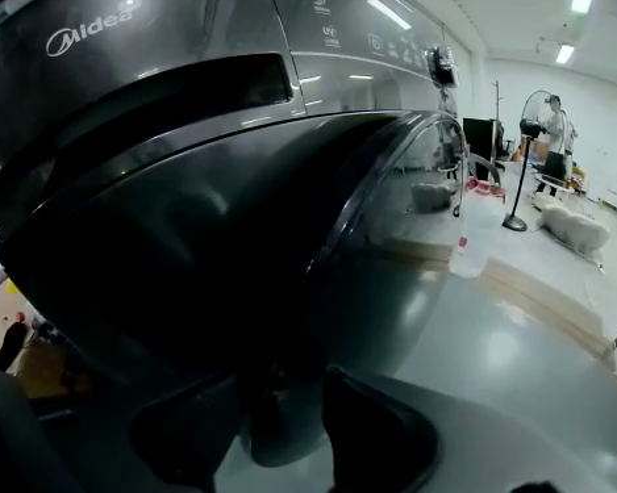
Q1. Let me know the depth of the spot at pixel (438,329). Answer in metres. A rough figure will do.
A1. 0.70m.

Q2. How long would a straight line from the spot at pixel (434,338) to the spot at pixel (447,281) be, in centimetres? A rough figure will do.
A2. 42cm.

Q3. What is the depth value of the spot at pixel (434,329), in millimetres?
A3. 706mm.

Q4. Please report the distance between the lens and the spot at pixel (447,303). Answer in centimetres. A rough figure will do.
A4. 82cm.

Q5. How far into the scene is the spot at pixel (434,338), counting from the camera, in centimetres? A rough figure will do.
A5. 67cm.

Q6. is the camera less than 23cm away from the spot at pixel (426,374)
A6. No.

